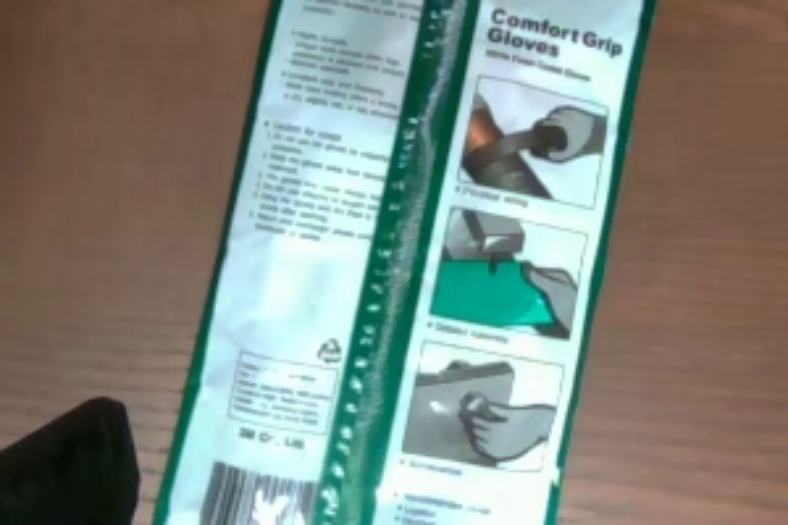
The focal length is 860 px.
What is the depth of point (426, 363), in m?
0.31
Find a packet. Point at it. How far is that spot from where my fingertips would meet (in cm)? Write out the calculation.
Where the fingertips would meet: pixel (466, 450), depth ≈ 9.5 cm
Packet: pixel (358, 500), depth ≈ 30.0 cm
Forward = object depth - fingertip depth = 30.0 - 9.5 = 20.5 cm
Right of the fingertips ≈ -4.0 cm
Down from the fingertips ≈ 9.1 cm
Total distance = √(forward² + right² + down²) = √(20.5² + (-4.0)² + 9.1²) = 22.8 cm
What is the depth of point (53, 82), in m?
0.31
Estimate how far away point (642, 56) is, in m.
0.33
